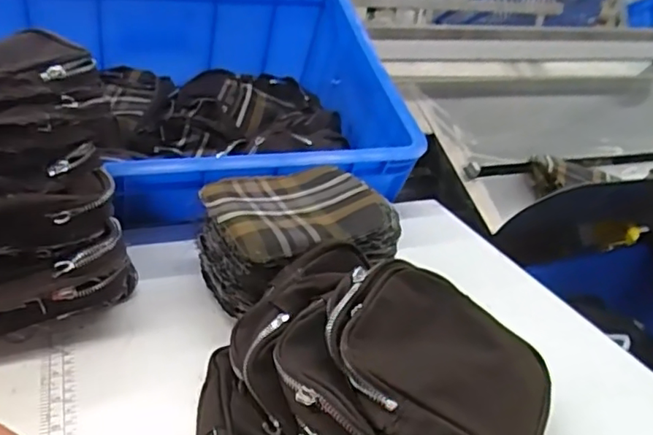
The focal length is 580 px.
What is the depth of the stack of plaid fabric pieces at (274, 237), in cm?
52.1
